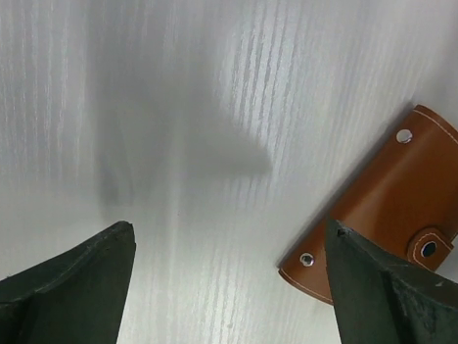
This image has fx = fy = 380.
[request] How far does the hand need to go straight ahead to be even with the brown card holder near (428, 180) in centimetres? Just the number.
[reply] 3.6
[request] What lateral offset do the fingertips have to make up to be aligned with the brown card holder in centimetres? Just the number. Positive means right.
[reply] +9.5
